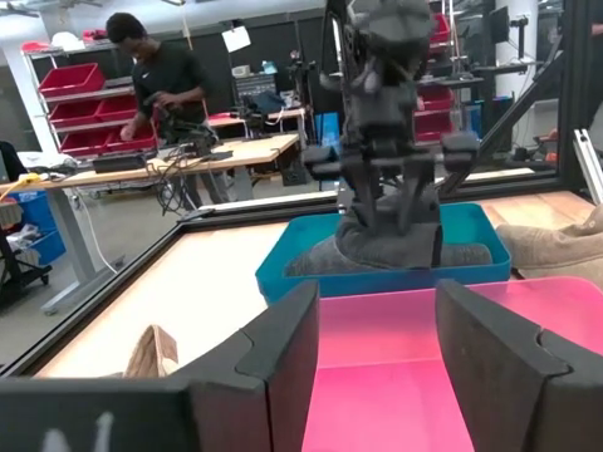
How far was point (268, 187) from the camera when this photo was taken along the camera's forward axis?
3167 mm

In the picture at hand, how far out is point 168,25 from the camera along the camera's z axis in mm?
4868

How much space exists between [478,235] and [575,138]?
347 millimetres

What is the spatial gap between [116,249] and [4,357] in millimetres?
1195

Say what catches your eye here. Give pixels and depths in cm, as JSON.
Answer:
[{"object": "dark grey hat", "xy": [386, 255], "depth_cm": 41.1}]

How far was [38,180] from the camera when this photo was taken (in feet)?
7.859

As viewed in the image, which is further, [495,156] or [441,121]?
[441,121]

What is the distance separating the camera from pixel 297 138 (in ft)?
8.464

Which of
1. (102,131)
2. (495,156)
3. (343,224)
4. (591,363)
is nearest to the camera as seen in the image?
(591,363)

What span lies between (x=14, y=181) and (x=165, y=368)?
2801 millimetres

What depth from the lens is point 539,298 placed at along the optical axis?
33.0 centimetres

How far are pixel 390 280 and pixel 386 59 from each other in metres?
0.211

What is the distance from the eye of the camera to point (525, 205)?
2.216 feet

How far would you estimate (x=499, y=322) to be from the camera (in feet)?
0.242

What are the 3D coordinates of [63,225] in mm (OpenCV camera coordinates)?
(-1732, -3, 3150)

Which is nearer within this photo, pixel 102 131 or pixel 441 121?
pixel 441 121

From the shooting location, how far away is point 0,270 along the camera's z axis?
3137mm

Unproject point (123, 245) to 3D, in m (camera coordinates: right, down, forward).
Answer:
(-1.483, 0.165, 3.577)
